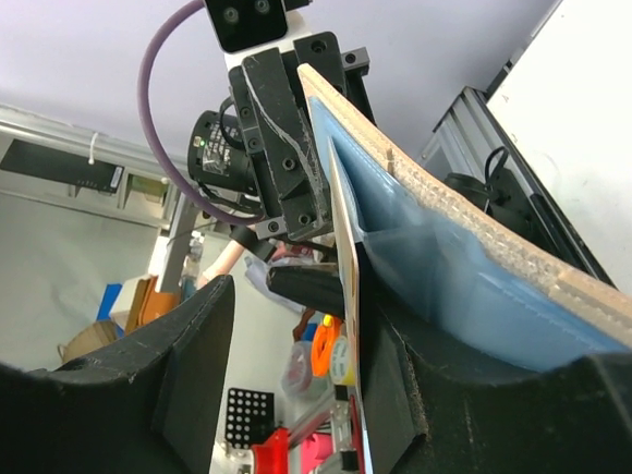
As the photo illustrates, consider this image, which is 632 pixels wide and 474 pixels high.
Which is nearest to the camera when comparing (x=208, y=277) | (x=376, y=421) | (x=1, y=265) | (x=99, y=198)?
(x=376, y=421)

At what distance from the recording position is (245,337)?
105.22 inches

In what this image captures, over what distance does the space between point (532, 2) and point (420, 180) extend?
624 mm

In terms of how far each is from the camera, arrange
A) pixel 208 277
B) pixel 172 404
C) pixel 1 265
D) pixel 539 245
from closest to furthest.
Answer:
pixel 172 404 → pixel 539 245 → pixel 208 277 → pixel 1 265

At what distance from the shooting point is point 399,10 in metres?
0.580

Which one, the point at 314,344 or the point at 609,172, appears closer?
the point at 609,172

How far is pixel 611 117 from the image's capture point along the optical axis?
0.435 meters

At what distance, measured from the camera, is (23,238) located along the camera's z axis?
2649mm

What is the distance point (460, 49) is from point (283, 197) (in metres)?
0.535

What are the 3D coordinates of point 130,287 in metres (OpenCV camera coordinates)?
(-1.121, 0.302, 2.544)

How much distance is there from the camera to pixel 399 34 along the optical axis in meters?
0.607

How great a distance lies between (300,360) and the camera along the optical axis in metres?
2.467

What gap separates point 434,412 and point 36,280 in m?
3.049

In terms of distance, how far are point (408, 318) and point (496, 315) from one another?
2.0 cm

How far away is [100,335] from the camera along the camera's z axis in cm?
229.0

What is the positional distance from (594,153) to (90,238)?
9.870ft

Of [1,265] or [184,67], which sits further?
[1,265]

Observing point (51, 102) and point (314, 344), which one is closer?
point (51, 102)

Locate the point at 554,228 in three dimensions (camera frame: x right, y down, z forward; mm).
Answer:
(255, -9, 466)

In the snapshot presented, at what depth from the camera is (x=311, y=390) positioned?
2.423 metres

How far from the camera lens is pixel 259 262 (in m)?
2.936

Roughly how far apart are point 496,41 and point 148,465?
2.286 ft

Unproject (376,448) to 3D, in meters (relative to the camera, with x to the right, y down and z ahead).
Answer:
(0.014, 0.050, 0.102)
